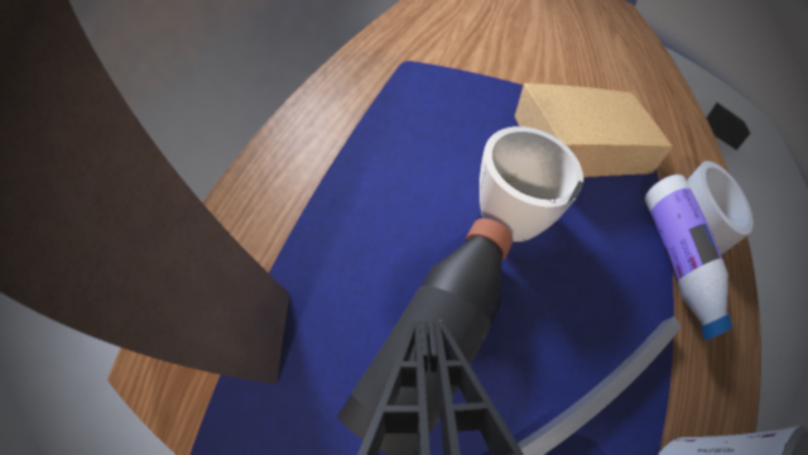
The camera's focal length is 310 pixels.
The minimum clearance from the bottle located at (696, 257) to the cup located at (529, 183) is 4.2 inches.
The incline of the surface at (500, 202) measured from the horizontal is 86 deg.
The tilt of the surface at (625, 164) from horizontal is 90 deg.
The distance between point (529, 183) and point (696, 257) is 6.4 inches.
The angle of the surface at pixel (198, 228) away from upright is 0 deg.
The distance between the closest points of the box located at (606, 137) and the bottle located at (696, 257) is 1.5 inches.
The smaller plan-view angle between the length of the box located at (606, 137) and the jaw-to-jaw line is 7 deg.
